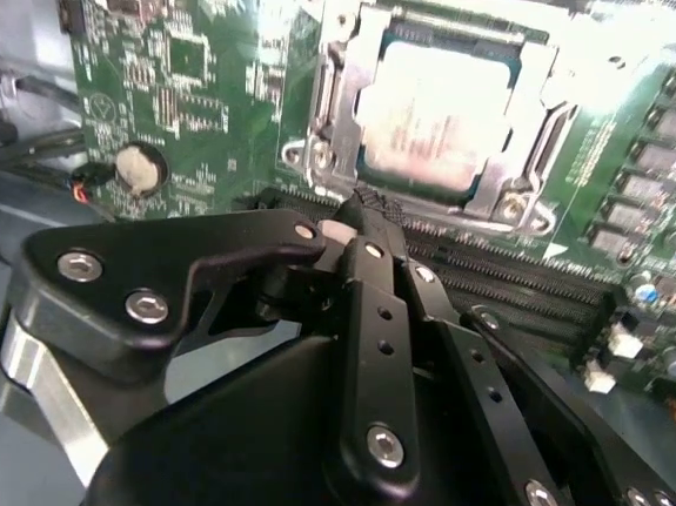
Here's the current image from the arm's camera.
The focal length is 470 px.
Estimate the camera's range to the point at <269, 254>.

9.9 cm

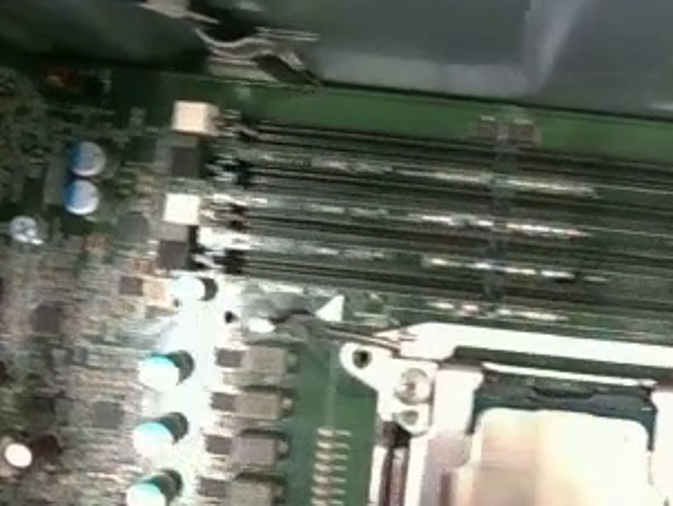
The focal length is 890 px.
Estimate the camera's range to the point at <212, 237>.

20.1 cm

